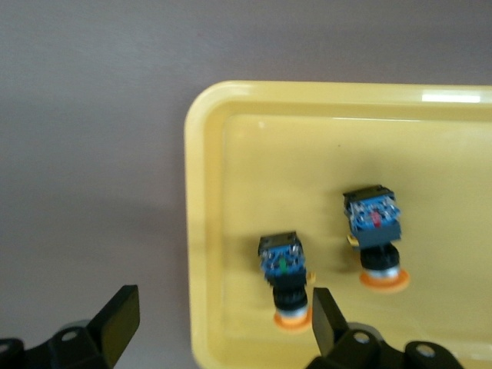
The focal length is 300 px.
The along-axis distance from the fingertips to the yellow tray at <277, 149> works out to 9 centimeters.
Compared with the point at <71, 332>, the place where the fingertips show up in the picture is higher.
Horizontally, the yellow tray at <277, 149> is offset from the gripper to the right.
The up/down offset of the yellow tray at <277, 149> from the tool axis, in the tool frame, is 8 centimeters up.
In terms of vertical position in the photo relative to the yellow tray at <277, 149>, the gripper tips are further down.
